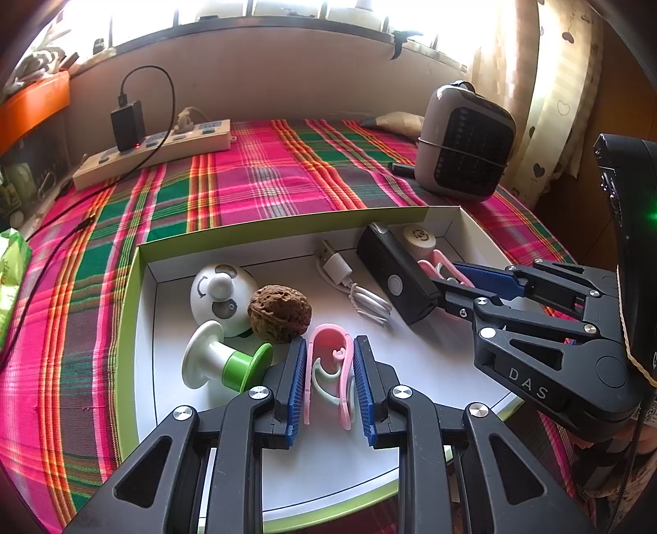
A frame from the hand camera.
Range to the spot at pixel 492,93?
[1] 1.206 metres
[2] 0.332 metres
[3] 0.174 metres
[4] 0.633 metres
[2] 0.332 metres
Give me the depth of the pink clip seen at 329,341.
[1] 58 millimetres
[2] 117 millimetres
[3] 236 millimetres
[2] 117 millimetres
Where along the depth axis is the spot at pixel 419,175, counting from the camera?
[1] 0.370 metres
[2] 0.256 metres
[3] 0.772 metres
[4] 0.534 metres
[2] 0.256 metres
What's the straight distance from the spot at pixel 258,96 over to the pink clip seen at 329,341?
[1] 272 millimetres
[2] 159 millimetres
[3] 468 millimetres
[3] 468 millimetres
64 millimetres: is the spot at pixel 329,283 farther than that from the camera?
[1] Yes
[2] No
[1] Yes
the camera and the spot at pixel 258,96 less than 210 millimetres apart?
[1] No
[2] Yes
[1] No
